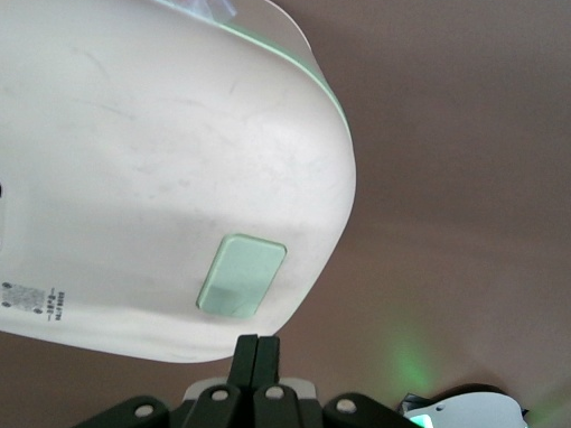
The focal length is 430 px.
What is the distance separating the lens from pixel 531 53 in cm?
30.8

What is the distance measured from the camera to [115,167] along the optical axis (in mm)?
142

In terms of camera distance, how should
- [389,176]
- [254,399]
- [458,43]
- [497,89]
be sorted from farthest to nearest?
[389,176]
[497,89]
[458,43]
[254,399]

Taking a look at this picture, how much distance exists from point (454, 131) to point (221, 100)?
26.2 cm

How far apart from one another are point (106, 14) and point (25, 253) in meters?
0.09

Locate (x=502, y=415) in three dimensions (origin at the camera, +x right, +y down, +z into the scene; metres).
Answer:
(0.267, 0.247, 0.533)

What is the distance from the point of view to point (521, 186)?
1.243ft

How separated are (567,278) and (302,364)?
1.001 ft

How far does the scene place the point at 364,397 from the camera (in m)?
0.10

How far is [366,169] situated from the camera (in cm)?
36.1

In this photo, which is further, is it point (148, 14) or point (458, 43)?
point (458, 43)

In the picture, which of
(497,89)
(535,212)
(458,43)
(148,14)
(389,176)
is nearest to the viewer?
(148,14)

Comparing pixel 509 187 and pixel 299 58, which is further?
pixel 509 187

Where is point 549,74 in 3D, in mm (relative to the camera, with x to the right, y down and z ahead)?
(200, -106, 318)

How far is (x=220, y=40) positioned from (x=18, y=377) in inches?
20.97

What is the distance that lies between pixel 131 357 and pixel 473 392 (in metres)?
0.42

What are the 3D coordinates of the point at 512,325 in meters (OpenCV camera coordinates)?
(0.259, 0.127, 0.493)

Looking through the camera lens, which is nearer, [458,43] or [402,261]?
[458,43]

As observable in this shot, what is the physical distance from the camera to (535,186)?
1.245 feet

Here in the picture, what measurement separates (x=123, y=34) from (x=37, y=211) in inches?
2.74

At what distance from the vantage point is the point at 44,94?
0.13 metres

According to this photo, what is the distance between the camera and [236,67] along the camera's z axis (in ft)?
0.45

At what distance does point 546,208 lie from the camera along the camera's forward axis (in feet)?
1.29
